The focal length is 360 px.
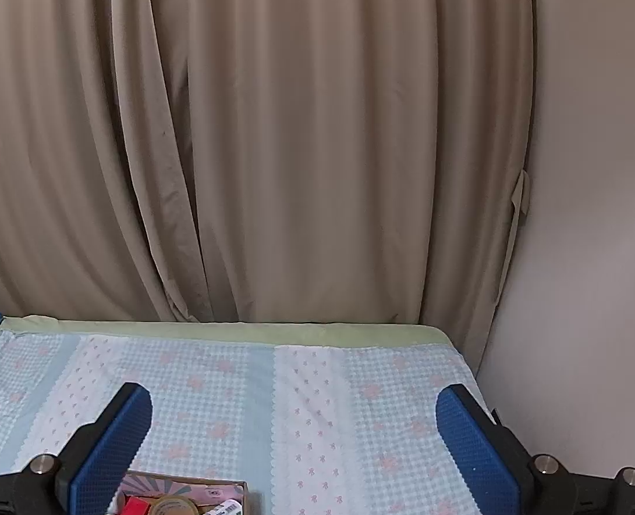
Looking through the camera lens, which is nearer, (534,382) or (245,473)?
(245,473)

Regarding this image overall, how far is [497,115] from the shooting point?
74.8 centimetres

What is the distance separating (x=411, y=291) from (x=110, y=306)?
35.77 inches

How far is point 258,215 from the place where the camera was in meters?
0.88

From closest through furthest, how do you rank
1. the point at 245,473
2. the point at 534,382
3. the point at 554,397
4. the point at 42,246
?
the point at 245,473 < the point at 554,397 < the point at 534,382 < the point at 42,246

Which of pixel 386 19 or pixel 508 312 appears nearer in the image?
pixel 386 19

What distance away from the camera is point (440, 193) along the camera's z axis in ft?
2.93

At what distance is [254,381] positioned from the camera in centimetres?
79.4

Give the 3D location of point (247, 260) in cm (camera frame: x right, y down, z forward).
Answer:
(-19.3, 0.8, 96.8)

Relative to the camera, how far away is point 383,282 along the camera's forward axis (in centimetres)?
100.2

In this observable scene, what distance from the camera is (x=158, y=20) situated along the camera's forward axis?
662mm

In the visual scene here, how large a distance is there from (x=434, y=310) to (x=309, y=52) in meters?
0.81

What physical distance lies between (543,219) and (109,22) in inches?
46.02

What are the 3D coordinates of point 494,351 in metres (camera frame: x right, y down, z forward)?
(0.544, 0.275, 0.965)

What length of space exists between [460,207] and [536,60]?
1.501 feet

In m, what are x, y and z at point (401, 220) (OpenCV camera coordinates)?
(0.217, -0.099, 0.907)

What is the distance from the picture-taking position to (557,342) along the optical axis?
0.67 metres

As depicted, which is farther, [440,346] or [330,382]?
[440,346]

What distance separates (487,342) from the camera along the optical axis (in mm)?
1008

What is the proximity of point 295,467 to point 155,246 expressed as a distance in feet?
2.15

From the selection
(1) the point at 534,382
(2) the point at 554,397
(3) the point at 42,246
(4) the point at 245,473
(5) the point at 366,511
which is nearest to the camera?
(5) the point at 366,511

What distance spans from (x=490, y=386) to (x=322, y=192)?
769 millimetres

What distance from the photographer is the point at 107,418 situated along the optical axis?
7.6 centimetres
